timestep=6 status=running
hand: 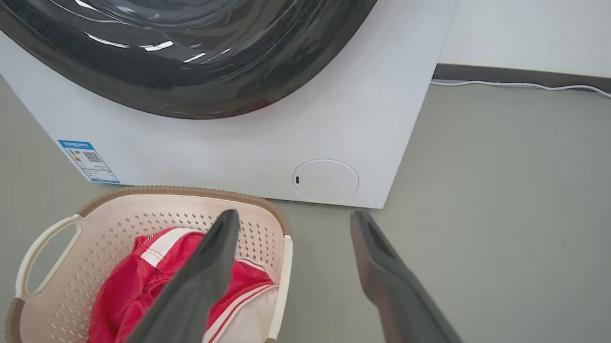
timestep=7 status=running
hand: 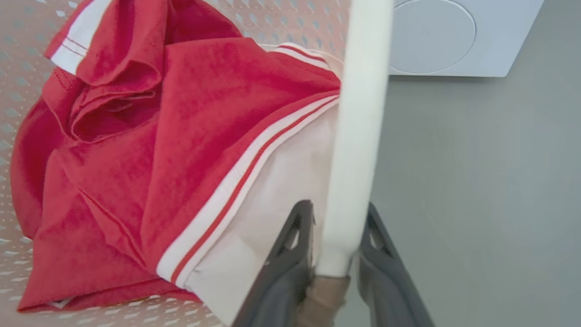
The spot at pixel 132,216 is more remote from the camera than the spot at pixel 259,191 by 2.9 cm.
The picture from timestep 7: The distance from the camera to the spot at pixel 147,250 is 14.7 cm.
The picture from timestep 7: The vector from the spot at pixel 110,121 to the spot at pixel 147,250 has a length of 8.3 cm.
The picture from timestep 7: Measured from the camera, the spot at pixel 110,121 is 18.9 cm away.
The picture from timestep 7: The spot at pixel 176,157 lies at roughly 15.5 cm from the camera.
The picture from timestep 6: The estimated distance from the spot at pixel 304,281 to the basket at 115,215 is 29.8 cm.
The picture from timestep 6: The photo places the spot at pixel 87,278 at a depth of 33.4 cm.
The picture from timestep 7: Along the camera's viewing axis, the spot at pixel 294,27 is 20.5 cm out.
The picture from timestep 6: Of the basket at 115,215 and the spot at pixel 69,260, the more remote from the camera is the basket at 115,215.
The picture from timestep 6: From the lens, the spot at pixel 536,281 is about 43.9 cm away.
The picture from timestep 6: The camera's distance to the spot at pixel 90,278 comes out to 34.1 cm.
